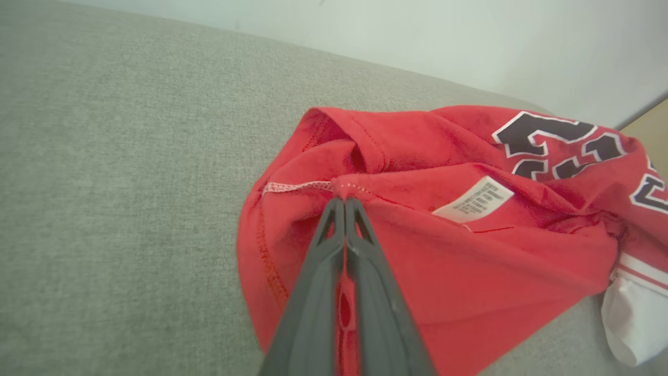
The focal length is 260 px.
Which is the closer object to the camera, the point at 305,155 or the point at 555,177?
the point at 305,155

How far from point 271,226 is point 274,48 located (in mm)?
197

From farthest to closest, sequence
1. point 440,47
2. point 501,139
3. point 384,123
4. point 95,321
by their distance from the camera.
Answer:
point 440,47, point 501,139, point 384,123, point 95,321

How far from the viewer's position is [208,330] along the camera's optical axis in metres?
0.098

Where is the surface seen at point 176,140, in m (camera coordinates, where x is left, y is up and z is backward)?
(0.086, 0.032, -0.136)

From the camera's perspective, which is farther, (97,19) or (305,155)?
(97,19)

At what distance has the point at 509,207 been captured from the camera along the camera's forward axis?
18.3 cm

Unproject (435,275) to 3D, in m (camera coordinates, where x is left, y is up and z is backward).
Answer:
(-0.054, -0.041, -0.133)

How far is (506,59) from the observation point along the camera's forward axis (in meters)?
0.556

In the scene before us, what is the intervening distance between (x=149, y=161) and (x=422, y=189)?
143 millimetres

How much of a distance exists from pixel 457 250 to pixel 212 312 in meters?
0.125

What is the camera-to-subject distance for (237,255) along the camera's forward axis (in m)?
0.115

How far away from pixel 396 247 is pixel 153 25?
0.249 metres

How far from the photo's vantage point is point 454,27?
0.467 metres

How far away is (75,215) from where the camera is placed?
101 millimetres

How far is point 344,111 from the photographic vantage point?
0.493 feet

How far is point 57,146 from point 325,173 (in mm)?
130

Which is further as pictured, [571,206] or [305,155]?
[571,206]

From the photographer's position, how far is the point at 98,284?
9.2cm

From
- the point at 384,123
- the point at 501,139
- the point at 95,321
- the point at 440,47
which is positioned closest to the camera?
the point at 95,321

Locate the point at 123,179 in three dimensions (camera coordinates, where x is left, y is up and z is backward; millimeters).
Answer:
(99, 9, -115)

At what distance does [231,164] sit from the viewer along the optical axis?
0.139m

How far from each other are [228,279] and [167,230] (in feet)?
0.116
